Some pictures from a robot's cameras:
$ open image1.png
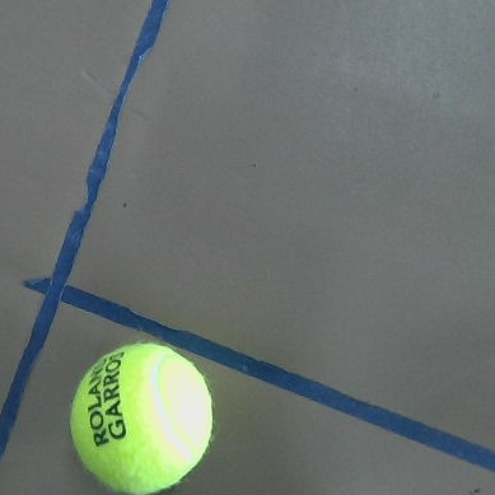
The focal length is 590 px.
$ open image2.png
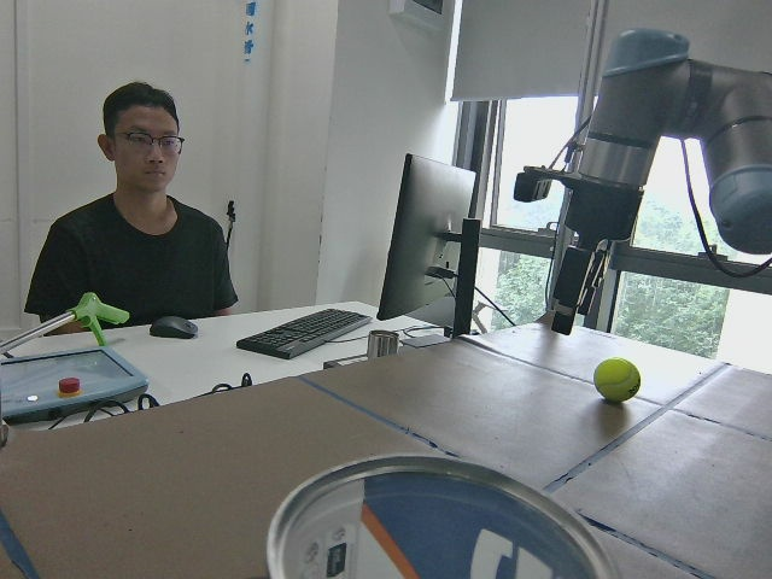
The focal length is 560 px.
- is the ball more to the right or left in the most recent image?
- Right
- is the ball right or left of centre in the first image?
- Left
